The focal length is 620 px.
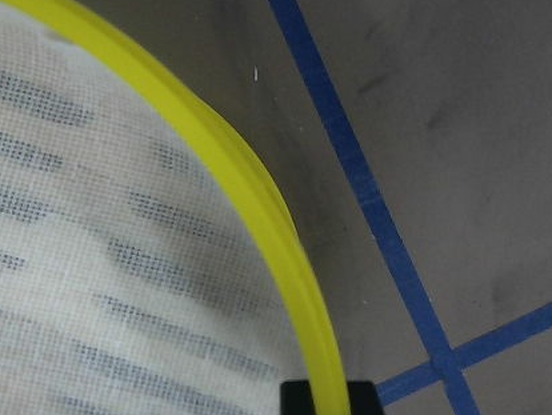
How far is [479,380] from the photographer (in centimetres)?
26.3

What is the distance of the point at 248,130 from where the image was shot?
0.811 ft

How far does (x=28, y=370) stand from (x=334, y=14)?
0.169 m

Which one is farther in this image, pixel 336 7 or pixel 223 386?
pixel 336 7

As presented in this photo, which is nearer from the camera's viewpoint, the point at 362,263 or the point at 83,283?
the point at 83,283

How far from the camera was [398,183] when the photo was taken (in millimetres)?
252

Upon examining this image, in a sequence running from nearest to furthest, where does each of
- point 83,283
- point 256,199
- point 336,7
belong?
point 256,199, point 83,283, point 336,7

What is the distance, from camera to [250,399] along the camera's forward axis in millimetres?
163

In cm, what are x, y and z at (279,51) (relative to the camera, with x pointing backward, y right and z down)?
(-24.4, 0.1, -6.2)

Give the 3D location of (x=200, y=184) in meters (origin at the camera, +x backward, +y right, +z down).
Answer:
(-0.153, -0.019, -0.006)

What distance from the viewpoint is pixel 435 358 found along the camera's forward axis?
261 millimetres

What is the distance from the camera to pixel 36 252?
0.160 m

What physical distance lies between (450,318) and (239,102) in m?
0.126

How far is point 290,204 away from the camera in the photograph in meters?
0.251

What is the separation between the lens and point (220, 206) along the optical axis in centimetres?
15.4

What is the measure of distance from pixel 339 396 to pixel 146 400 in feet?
0.196

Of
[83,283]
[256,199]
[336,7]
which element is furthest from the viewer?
[336,7]

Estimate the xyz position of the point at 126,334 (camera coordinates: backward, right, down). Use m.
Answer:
(-0.163, -0.039, 0.033)

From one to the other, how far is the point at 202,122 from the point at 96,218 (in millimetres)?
51

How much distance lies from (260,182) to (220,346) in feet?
0.181

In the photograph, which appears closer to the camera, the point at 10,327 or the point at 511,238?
the point at 10,327

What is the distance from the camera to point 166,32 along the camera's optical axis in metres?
0.241

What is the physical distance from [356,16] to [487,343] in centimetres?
14.7
